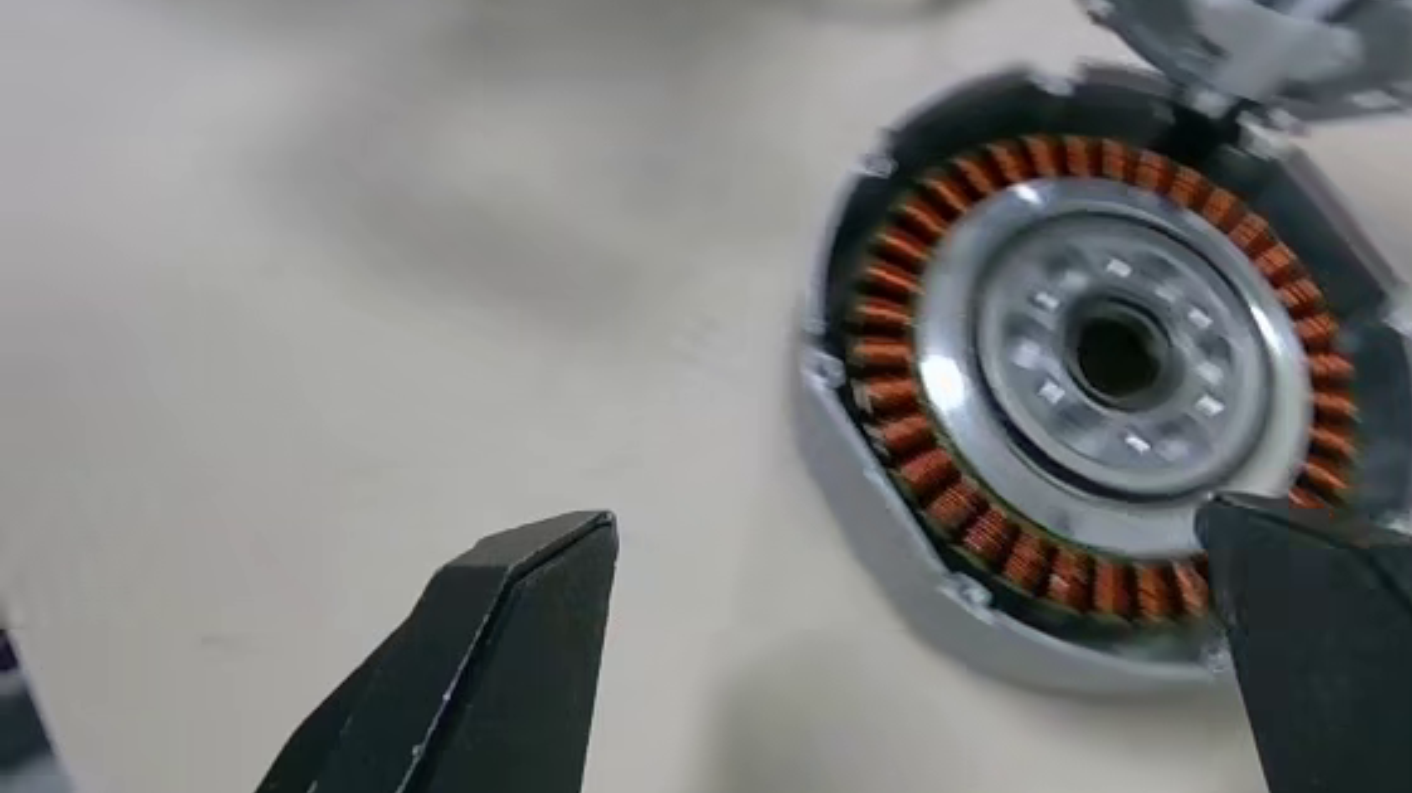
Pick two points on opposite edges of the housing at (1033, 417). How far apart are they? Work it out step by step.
True size ≈ 9.1 cm
Edge pixels: (858, 549), (1333, 193)
Size in pixels = √((1333 - 858)² + (549 - 193)²) = 594 px
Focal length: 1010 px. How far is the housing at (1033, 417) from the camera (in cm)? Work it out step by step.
Distance = focal length × true size / size in pixels = 1010 × 9.1 / 594 = 15.5 cm
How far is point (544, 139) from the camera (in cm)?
16.4
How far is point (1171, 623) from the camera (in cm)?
13.3
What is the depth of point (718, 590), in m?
0.141
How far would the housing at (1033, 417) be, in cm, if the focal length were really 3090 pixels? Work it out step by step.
Distance = focal length × true size / size in pixels = 3090 × 9.1 / 594 = 47.3 cm
